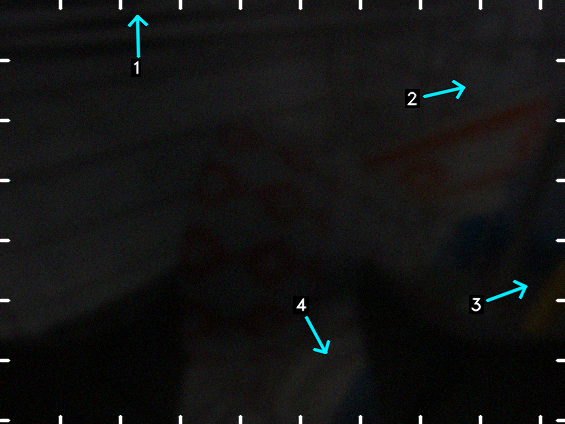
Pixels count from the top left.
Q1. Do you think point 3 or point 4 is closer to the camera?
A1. The nearer one is point 4.

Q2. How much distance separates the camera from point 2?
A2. I'd estimate 14.6 inches.

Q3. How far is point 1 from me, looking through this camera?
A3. Depth: 6.2 inches.

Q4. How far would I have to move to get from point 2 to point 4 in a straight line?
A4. The distance is about 12.5 inches.

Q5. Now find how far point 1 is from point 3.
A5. I'd say 21.5 inches.

